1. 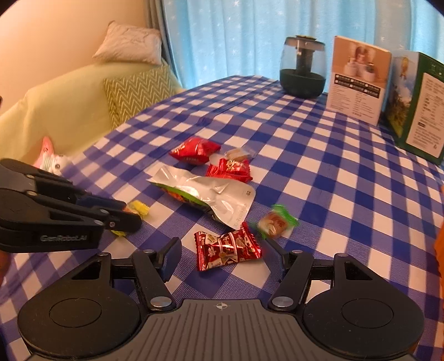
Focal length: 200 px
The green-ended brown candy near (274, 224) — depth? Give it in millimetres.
180 mm
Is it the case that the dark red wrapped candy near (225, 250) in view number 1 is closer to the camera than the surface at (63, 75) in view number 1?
Yes
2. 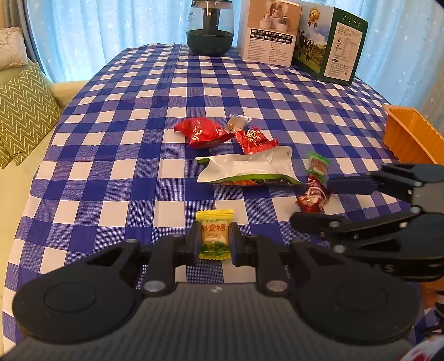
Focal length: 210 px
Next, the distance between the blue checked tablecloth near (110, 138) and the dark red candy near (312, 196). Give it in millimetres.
245 mm
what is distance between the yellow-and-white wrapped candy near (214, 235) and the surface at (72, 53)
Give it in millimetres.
1204 mm
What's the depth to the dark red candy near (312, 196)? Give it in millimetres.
192 mm
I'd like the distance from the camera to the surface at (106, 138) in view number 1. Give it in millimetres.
342 mm
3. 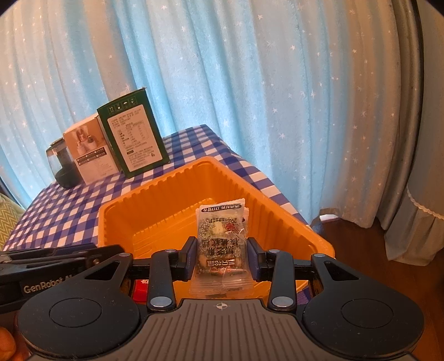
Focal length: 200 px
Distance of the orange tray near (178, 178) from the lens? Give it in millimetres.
343 mm
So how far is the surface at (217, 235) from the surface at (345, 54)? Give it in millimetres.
916 mm
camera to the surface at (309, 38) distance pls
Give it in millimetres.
566 mm
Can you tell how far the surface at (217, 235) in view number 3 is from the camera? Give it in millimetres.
144 mm
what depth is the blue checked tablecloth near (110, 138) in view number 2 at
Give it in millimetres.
236 mm
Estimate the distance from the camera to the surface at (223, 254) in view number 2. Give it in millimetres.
137 mm
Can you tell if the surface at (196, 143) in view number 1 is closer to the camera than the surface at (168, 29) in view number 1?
Yes
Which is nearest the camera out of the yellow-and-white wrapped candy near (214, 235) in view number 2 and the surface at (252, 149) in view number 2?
The yellow-and-white wrapped candy near (214, 235) in view number 2
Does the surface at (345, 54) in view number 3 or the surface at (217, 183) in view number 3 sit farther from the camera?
The surface at (345, 54) in view number 3
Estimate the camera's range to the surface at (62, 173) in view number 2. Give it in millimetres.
193 mm
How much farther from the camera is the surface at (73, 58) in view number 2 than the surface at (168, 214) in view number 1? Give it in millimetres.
544 mm
